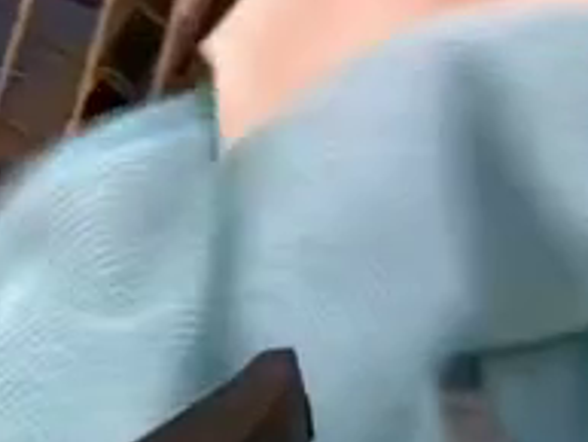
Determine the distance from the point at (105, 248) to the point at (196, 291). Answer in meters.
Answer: 0.020m
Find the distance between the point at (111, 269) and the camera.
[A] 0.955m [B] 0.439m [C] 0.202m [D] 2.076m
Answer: C
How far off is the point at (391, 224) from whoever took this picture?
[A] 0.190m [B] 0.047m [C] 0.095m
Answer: A
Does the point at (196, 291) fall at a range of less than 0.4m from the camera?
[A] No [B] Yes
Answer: B
